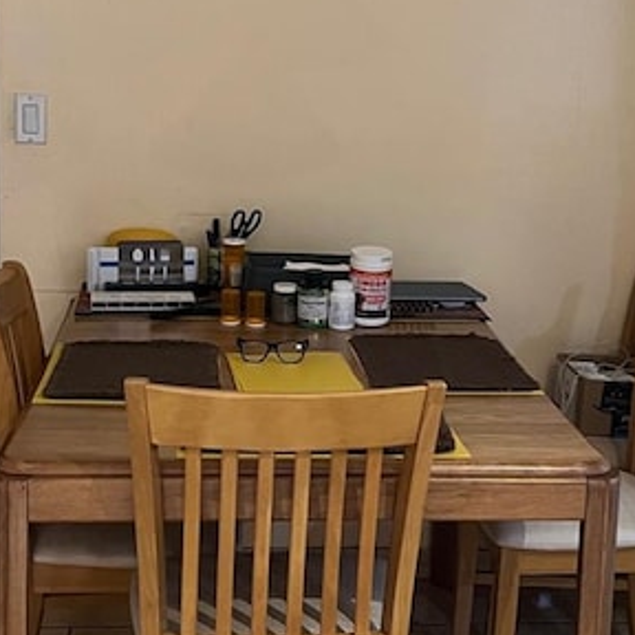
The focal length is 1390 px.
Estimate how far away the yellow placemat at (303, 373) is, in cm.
259.6
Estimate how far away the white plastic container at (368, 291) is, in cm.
302.1
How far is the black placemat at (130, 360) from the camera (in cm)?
259.4
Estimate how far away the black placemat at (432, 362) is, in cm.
274.0
